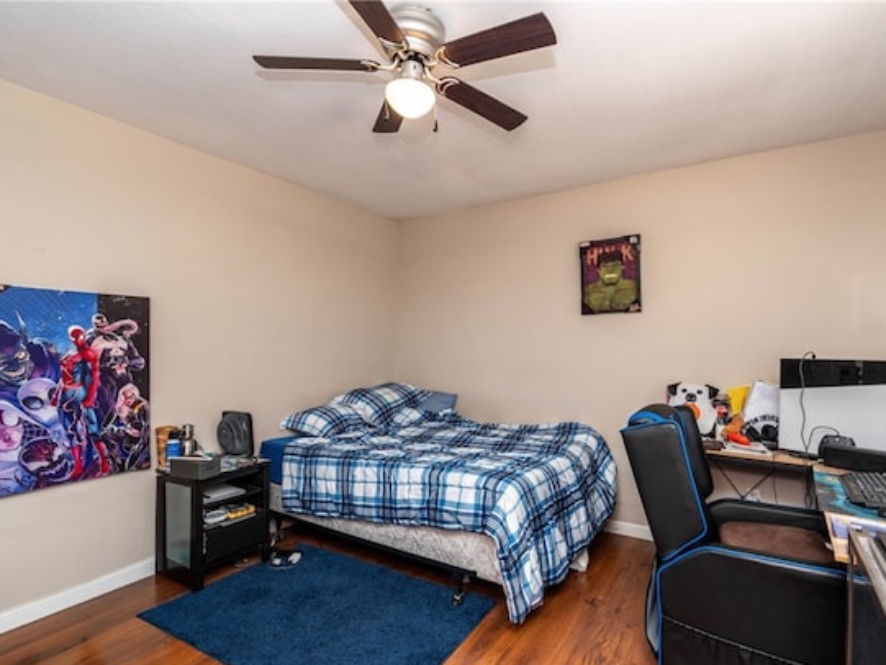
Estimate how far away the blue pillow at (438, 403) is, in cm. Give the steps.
Edges: (419, 400), (456, 404)
Actual size ≈ 33.7 cm
Apparent size = √((456 − 419)² + (404 − 400)²) = 37 px
Focal length ≈ 460 px
Distance from the camera = focal length × actual size ÷ apparent size = 460 × 33.7 ÷ 37 = 419.0 cm
